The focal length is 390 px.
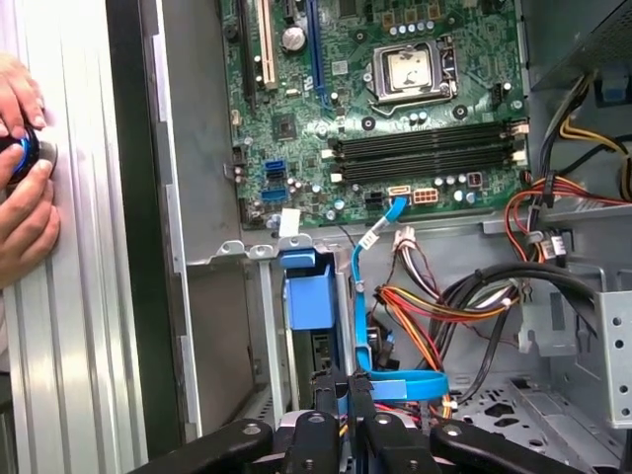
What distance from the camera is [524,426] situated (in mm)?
263

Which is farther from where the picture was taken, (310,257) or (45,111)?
(45,111)

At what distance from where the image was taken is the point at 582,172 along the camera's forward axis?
12.53 inches

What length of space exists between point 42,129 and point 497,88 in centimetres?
43.6

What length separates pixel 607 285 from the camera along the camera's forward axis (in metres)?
0.23

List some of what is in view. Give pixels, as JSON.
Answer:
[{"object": "blue flat cable", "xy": [357, 262]}]

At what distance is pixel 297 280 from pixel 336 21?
0.26 m

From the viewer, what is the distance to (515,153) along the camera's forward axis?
297 mm

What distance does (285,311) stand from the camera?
0.21 metres

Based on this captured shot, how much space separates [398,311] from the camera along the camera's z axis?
0.28 metres

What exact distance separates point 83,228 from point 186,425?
0.928 ft

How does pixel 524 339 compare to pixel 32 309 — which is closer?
pixel 524 339

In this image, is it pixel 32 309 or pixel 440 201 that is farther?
pixel 32 309

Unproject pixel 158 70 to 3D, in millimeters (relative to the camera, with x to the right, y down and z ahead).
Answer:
(-81, -88, 199)

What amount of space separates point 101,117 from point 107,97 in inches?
0.82

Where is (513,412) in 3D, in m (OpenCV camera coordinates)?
(0.146, 0.126, 0.286)

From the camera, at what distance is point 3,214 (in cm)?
35.6

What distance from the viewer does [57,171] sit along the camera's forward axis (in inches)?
15.69
